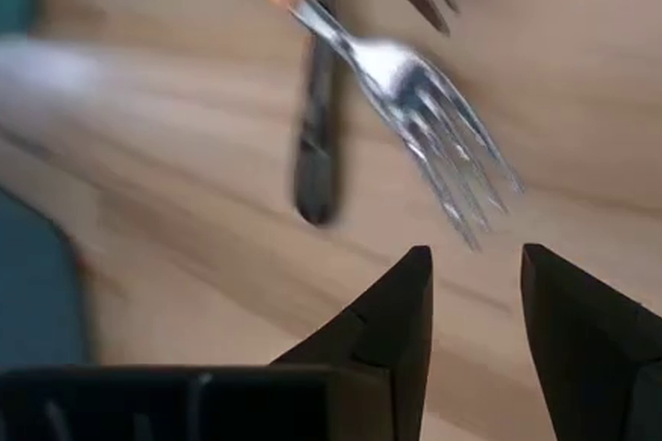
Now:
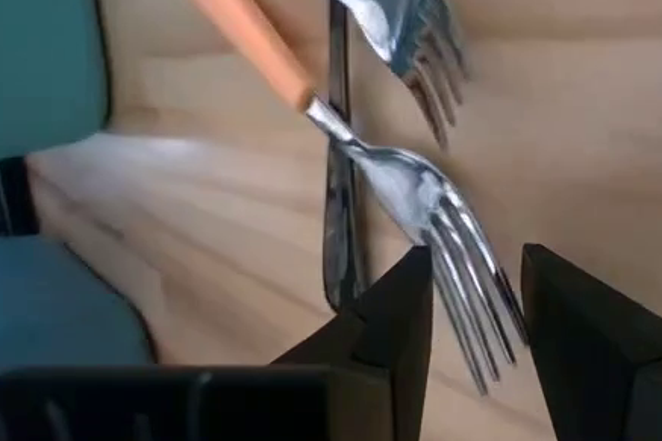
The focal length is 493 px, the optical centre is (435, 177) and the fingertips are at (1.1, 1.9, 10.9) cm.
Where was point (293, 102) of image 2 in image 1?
out of view
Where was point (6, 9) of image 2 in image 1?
out of view
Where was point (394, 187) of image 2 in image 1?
[382, 87]
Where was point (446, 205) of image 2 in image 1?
[440, 98]
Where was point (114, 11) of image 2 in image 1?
out of view
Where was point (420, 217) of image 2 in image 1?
[408, 116]
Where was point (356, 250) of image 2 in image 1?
[333, 154]
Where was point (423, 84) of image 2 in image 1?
out of view
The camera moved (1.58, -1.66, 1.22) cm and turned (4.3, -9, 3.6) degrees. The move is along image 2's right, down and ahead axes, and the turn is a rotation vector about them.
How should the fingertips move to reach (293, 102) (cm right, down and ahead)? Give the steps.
Same point in image 1: out of view, so can't triangulate
Estimated depth ≈ 14.7 cm
Right of the camera = (x − centre x) × depth / focal length = (293 − 435) × 14.7 / 493 = -4.2 cm
Down from the camera = (y − centre y) × depth / focal length = (102 − 177) × 14.7 / 493 = -2.2 cm
Offset = (right, down, depth) − fingertips = (-4.2, -2.2, 14.7) − (1.1, 1.9, 10.9) = (-5.3, -4.1, 3.8) cm
Between the fingers? no
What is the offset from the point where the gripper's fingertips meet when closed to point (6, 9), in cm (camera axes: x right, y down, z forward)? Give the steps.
Same point in image 1: out of view, so can't triangulate
Estimated depth ≈ 22.5 cm
Right of the camera ≈ -19.8 cm
Down from the camera ≈ -7.8 cm
Offset = (right, down, depth) − fingertips = (-19.8, -7.8, 22.5) − (1.1, 1.9, 10.9) = (-20.9, -9.7, 11.6) cm
Between the fingers? no
